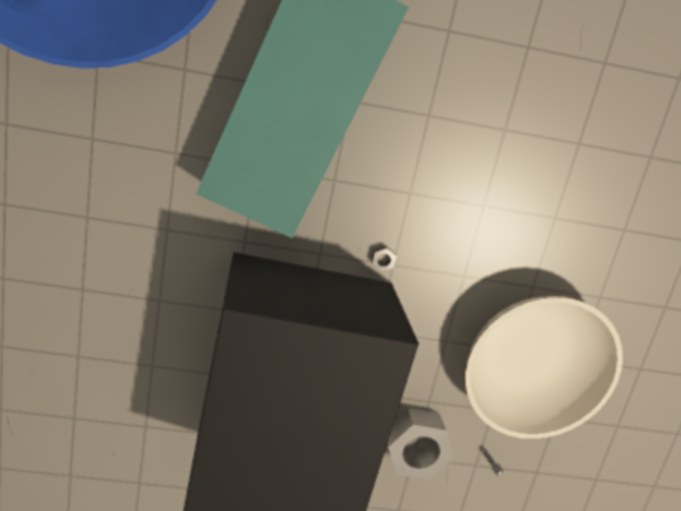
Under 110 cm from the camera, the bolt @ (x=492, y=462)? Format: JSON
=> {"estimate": true}
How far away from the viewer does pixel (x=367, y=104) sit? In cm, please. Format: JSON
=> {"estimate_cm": 36}
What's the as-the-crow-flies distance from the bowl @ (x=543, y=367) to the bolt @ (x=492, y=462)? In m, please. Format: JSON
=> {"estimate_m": 0.08}
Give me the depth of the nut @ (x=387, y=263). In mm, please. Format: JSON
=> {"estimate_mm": 391}
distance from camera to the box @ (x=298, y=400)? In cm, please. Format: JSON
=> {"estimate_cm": 33}
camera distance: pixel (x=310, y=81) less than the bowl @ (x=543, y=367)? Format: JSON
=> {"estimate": true}
